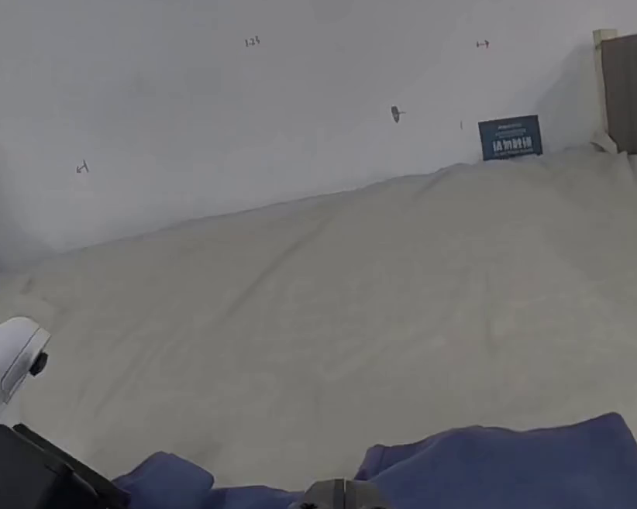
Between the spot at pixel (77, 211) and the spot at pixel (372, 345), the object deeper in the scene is the spot at pixel (77, 211).
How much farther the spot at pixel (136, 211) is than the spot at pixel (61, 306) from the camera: 23.1 inches.
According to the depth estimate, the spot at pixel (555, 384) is 11.2 inches from the camera.
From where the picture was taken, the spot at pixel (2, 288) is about 41.0 inches away.
